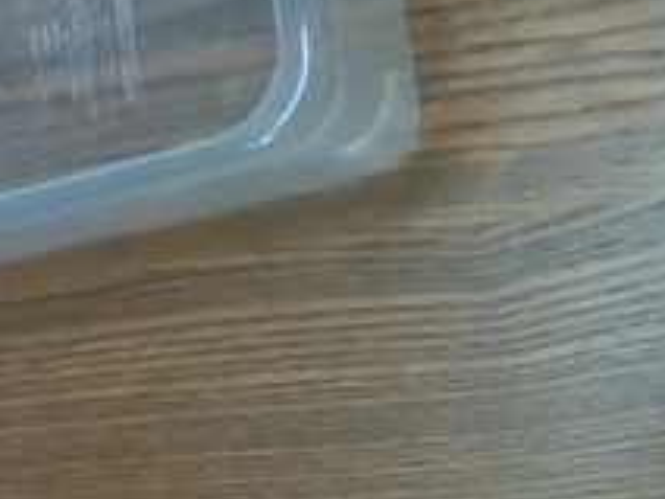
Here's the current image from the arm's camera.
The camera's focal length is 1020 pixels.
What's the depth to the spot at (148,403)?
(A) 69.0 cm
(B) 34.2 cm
(B)
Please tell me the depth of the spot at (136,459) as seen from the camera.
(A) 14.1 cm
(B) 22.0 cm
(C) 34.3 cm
(C)
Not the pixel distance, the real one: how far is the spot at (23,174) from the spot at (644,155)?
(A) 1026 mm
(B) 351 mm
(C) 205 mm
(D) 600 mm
(C)
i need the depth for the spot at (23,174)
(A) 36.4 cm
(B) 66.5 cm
(A)
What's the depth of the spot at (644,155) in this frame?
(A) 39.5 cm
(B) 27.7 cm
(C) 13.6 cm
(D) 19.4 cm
(B)
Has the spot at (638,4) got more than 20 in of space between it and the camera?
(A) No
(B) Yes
(A)
